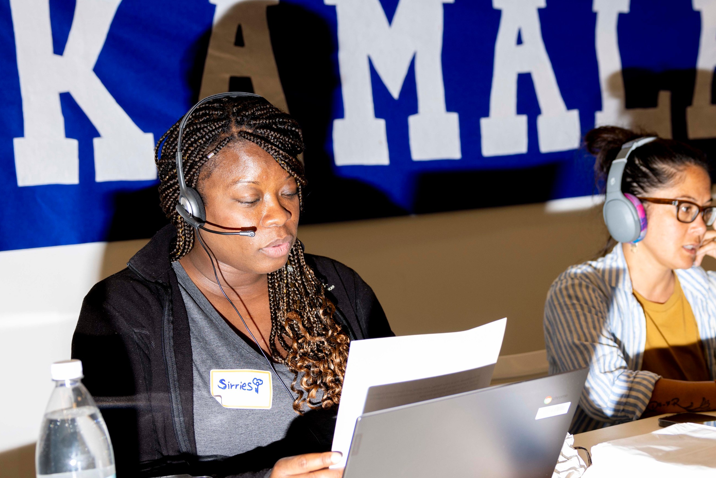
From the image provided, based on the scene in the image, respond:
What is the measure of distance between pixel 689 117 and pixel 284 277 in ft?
7.04

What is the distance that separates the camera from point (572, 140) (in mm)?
2911

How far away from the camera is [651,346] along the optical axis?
2049 millimetres

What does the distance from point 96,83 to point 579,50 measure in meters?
1.68

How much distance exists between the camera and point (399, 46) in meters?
2.64

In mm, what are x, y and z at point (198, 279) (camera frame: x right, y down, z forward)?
(-314, 80, 1609)

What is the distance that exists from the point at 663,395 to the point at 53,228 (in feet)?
5.32

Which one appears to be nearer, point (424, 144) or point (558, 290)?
point (558, 290)

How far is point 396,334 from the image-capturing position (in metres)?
2.76

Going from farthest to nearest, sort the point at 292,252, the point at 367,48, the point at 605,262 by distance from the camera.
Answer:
the point at 367,48 > the point at 605,262 > the point at 292,252

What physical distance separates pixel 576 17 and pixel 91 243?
1.85 metres

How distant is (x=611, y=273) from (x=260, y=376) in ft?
3.32

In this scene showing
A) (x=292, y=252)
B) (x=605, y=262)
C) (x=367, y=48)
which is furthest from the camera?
(x=367, y=48)

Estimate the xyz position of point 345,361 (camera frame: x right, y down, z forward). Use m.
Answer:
(-0.02, 0.24, 1.61)

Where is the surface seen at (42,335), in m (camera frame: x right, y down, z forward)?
(-0.87, 0.27, 2.28)

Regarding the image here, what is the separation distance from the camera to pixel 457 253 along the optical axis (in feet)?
9.23

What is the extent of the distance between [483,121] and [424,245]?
1.56ft

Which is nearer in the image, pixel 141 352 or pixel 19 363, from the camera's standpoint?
pixel 141 352

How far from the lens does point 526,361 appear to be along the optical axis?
2163 mm

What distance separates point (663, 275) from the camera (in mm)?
2106

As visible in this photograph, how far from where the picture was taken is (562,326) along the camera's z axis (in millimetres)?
1962

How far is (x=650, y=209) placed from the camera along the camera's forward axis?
80.6 inches

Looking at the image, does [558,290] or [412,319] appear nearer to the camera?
[558,290]
